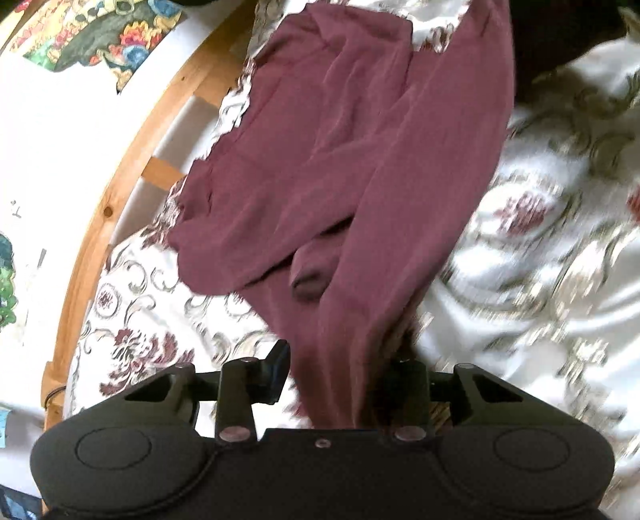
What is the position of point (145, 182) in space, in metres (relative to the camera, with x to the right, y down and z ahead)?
(-0.328, -0.174, 0.463)

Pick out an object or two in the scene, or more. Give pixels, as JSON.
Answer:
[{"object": "maroon garment", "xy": [360, 192]}]

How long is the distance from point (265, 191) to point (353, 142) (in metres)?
0.110

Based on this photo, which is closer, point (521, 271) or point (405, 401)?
point (405, 401)

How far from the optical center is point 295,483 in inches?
1.82

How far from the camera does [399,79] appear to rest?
0.827ft

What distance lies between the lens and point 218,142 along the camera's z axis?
0.434 meters

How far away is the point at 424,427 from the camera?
0.062 m

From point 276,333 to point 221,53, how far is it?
0.536m

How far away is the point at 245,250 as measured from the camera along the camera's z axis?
292 millimetres

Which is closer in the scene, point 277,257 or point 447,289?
point 447,289

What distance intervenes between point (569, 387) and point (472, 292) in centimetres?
8.0

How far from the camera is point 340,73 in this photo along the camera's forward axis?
0.288m

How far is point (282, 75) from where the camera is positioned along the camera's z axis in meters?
0.354

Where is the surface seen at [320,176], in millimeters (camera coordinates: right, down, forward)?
(-3, -92, 265)

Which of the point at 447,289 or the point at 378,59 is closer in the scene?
the point at 447,289

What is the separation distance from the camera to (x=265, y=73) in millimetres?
381

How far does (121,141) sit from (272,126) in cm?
36.0
